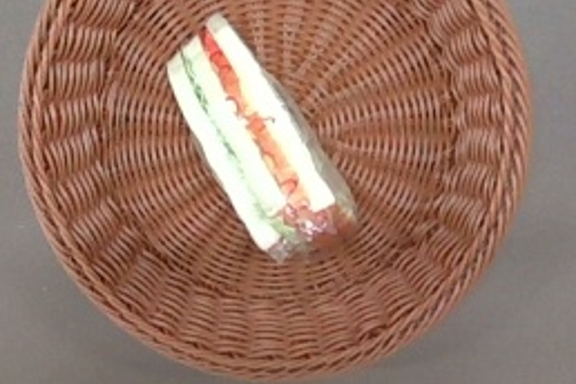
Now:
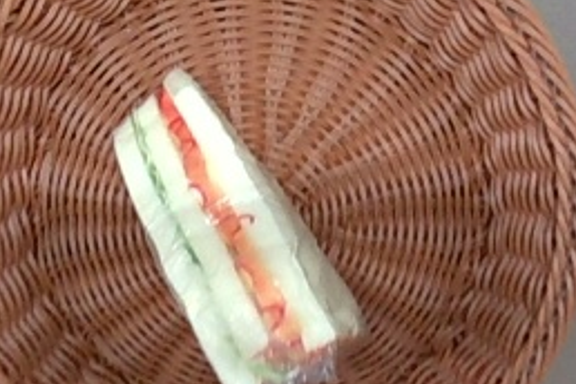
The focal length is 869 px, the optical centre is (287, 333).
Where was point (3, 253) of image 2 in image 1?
[79, 159]
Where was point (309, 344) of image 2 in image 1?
[315, 207]
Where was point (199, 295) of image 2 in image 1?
[234, 175]
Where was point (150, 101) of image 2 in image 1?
[195, 40]
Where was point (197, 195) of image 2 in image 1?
[232, 104]
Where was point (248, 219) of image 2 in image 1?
[271, 121]
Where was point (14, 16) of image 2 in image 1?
out of view
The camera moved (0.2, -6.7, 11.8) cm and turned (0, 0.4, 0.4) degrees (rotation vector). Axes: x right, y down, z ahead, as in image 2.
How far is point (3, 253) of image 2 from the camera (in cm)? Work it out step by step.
Match in image 1: (79, 159)
Lens distortion: small
With the camera's turn undone = (79, 159) rotated by (0, -0.4, -0.4) degrees = (71, 160)
Parallax in y = 160 - 253 = -93 px
Pixels from centre = 160 - 333 = -173 px
Depth = (focal length * move down - pixels from centre * move ahead) / parallax = (869 * (-6.7) - (-173) * 11.8) / (-93) = (-5822.3 - (-2041.4)) / (-93) = -3780.9 / (-93) = 40.7 cm
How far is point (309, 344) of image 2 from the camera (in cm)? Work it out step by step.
Match in image 1: (315, 207)
Lens distortion: small
With the camera's turn undone = (315, 207) rotated by (0, -0.4, -0.4) degrees = (308, 207)
Parallax in y = 207 - 344 = -137 px
Pixels from centre = 207 - 333 = -126 px
Depth = (focal length * move down - pixels from centre * move ahead) / parallax = (869 * (-6.7) - (-126) * 11.8) / (-137) = (-5822.3 - (-1486.8)) / (-137) = -4335.5 / (-137) = 31.6 cm
